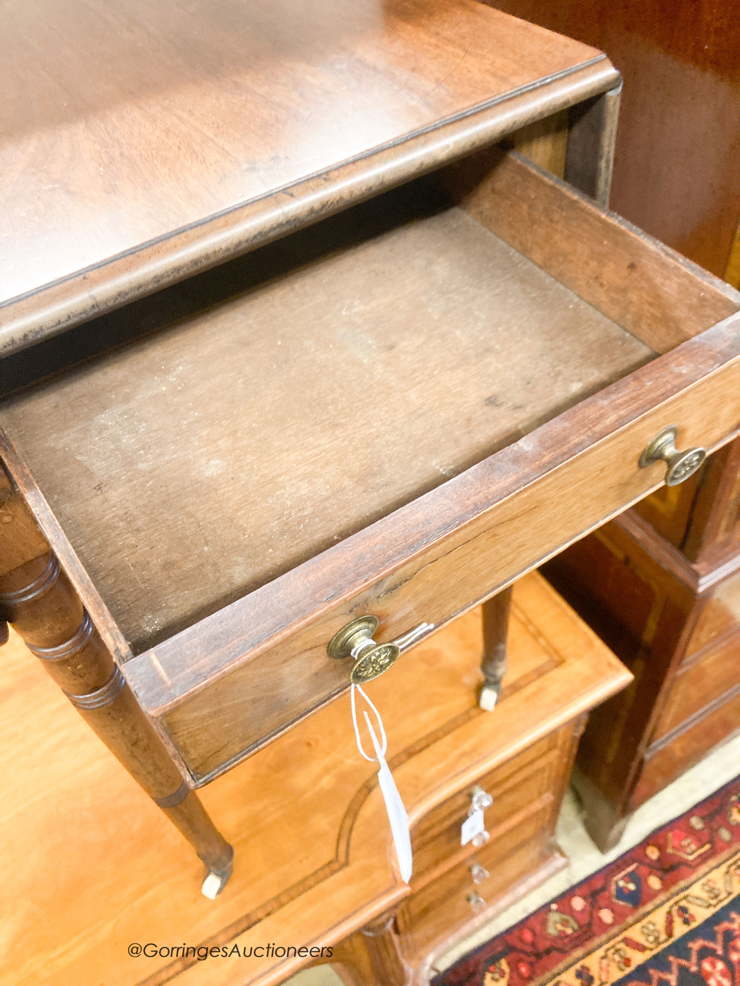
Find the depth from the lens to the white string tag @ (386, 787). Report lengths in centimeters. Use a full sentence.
From where the picture was taken, the white string tag @ (386, 787) is about 74.2 centimeters away.
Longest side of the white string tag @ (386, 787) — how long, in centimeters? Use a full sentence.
Judging from the image, the white string tag @ (386, 787) is about 15.3 centimeters long.
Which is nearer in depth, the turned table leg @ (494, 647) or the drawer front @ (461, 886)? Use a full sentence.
Depth-wise, of the turned table leg @ (494, 647) and the drawer front @ (461, 886), the nearer is the turned table leg.
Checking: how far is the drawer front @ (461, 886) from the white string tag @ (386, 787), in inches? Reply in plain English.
Straight-line distance, the drawer front @ (461, 886) to the white string tag @ (386, 787): 21.3 inches.
